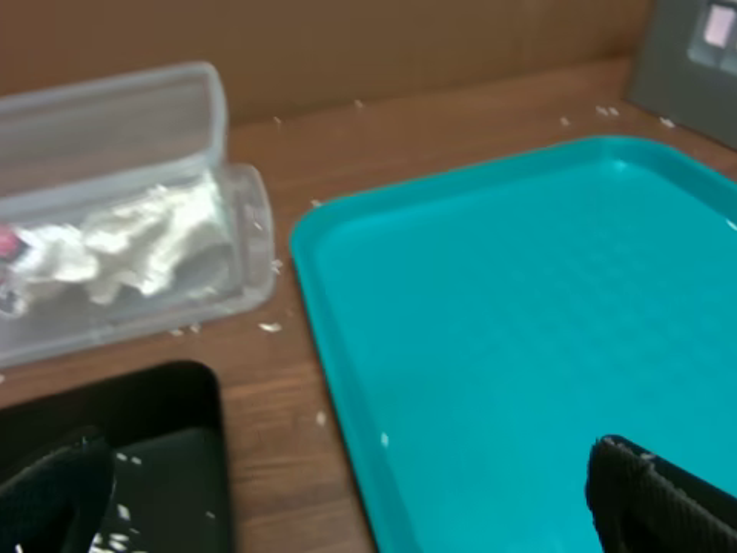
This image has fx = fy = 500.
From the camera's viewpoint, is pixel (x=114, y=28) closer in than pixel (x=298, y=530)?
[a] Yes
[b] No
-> b
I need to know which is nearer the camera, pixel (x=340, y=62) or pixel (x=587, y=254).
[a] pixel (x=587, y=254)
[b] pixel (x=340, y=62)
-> a
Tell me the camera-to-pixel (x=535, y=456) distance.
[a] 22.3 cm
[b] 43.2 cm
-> a
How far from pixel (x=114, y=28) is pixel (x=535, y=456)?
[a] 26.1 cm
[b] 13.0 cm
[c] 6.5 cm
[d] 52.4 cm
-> d
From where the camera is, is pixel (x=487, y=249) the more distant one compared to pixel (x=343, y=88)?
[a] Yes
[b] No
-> b
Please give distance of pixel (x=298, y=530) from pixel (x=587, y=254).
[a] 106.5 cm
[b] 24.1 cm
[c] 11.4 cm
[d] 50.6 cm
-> b
